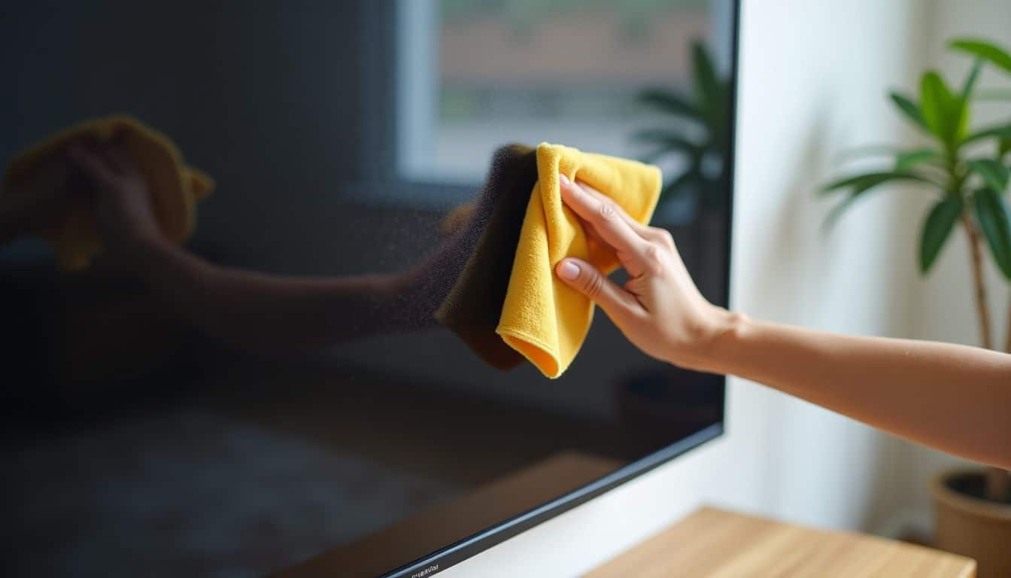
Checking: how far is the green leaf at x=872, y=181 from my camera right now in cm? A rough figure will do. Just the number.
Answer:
173
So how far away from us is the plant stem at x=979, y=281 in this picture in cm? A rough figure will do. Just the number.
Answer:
185
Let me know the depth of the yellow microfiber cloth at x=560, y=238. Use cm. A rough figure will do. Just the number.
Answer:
111
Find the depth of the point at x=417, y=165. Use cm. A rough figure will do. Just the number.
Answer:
104
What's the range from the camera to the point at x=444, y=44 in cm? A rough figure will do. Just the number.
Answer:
104
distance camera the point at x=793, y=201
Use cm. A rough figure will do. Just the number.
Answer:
173
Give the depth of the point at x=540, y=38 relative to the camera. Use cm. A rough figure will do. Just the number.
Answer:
115
